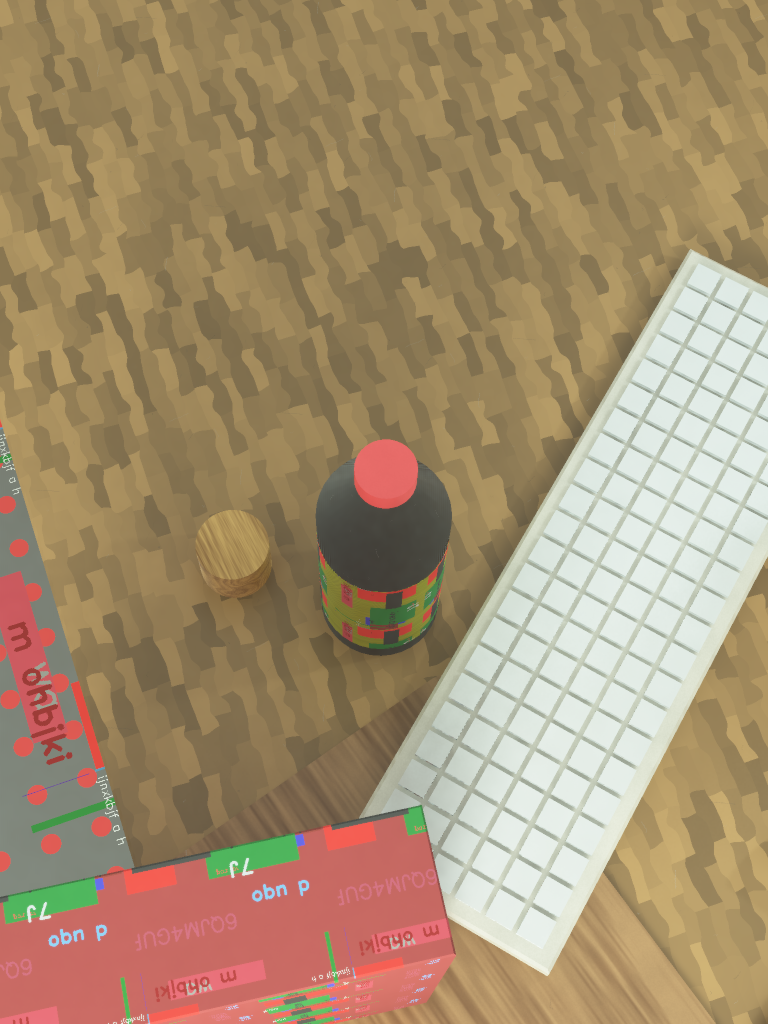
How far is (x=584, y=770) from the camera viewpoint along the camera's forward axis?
35.66 inches

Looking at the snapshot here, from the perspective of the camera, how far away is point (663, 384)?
992 millimetres

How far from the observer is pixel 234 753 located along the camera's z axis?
36.43 inches

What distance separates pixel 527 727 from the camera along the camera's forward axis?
91.4 cm

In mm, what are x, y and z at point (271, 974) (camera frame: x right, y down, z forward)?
(-42, 174, 612)

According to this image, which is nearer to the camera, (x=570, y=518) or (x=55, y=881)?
(x=570, y=518)

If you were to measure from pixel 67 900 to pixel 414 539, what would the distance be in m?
0.262

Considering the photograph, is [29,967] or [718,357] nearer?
[29,967]

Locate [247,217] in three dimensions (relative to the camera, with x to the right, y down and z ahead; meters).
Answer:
(-0.087, -0.189, 1.045)

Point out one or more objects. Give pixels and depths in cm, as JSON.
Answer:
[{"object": "keyboard", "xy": [599, 625], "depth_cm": 93.8}, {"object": "bottle", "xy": [382, 548], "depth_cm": 79.8}]

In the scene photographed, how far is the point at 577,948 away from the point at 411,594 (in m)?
0.220

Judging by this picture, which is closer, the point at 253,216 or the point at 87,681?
the point at 87,681

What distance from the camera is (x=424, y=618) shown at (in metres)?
0.911

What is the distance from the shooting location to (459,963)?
885 mm

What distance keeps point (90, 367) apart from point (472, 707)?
1.043 feet

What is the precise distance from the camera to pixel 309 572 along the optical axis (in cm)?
96.3

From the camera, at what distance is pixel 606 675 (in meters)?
0.928

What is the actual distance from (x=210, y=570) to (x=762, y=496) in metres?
0.327
